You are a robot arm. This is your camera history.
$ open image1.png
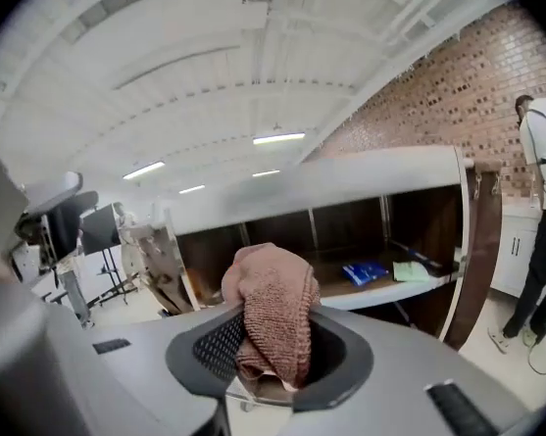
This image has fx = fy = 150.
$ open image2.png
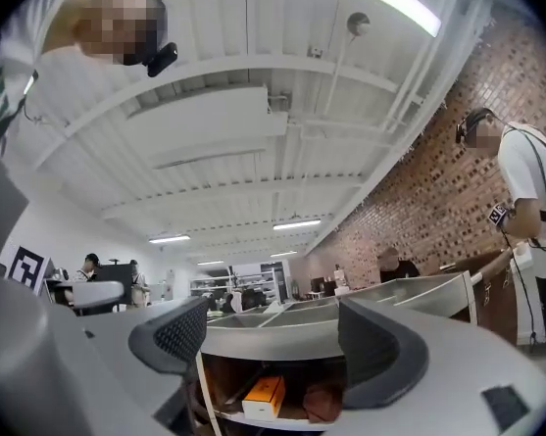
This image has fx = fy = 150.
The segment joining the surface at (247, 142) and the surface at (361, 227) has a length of 290 cm.
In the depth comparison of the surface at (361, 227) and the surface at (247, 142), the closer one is the surface at (247, 142).
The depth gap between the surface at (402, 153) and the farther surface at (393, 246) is 40 cm.
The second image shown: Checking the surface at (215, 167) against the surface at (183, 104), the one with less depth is the surface at (183, 104).
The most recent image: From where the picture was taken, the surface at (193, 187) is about 247 cm away.
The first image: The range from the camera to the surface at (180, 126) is 238 cm.
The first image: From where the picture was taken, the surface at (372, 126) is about 201 cm away.
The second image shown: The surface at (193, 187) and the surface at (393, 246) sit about 366 cm from each other.
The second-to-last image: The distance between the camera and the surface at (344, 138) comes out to 282 cm.
